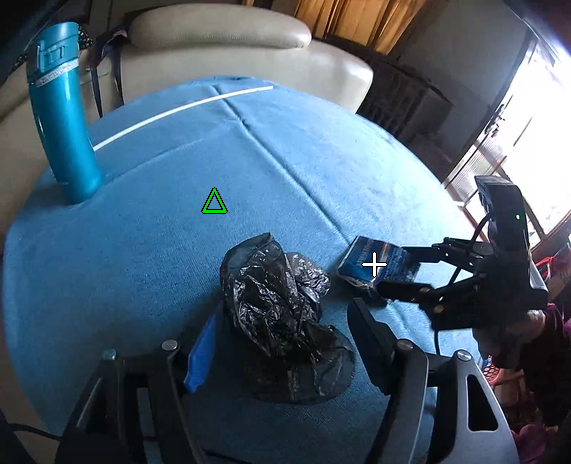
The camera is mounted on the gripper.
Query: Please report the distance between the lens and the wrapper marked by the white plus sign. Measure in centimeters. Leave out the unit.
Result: 19
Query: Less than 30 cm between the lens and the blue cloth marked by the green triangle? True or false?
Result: true
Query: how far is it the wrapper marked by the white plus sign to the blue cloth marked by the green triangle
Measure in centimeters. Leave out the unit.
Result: 17
